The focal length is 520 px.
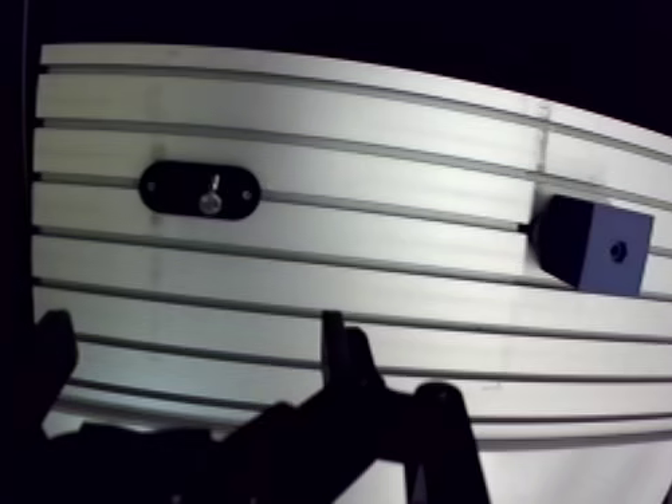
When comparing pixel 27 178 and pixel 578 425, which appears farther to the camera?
pixel 578 425

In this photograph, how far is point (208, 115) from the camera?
41.4cm

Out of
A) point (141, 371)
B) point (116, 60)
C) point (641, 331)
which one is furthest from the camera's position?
point (641, 331)

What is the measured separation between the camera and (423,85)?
1.402 ft

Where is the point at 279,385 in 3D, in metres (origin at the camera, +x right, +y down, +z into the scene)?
(-0.052, 0.125, 0.469)

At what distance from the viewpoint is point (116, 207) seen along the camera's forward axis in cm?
42.1

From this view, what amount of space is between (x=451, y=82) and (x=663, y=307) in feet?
1.156

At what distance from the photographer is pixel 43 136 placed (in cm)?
40.0

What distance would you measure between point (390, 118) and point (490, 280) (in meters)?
0.177

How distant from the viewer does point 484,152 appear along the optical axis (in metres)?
0.445

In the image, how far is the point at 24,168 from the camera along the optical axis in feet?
1.319

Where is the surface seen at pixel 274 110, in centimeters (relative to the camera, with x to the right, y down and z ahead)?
(-5.1, -11.9, 41.9)

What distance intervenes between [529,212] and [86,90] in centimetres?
41.7

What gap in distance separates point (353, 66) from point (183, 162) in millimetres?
166

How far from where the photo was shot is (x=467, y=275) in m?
0.473

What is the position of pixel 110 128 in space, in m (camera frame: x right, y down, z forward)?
(-0.196, -0.111, 0.412)

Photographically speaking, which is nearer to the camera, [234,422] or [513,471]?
[234,422]

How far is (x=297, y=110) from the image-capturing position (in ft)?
1.382

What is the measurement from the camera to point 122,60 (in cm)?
39.6

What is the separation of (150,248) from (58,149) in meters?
0.126

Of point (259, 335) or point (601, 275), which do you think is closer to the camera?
point (601, 275)

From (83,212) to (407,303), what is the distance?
30.4 centimetres

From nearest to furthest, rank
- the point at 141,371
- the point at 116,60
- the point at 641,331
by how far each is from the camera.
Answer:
the point at 116,60
the point at 141,371
the point at 641,331
